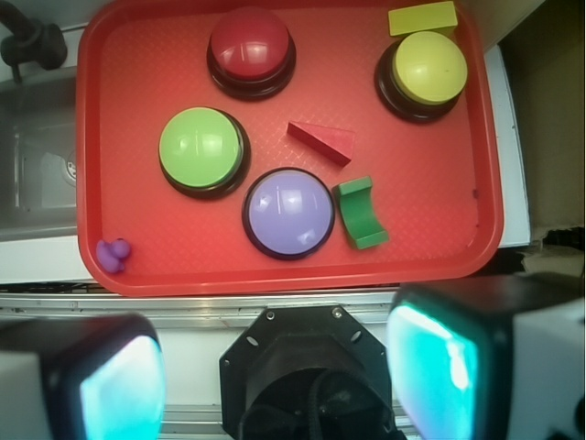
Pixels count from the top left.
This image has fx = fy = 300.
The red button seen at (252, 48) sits 11 in from the camera.
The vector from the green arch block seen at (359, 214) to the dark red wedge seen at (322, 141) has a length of 3 in.
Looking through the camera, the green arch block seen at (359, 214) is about 11 in away.
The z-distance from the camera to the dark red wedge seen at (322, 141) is 11 in.
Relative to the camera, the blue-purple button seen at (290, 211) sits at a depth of 10 in.
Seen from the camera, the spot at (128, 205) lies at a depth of 12 in.
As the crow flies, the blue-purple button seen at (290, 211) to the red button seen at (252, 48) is 6 in.
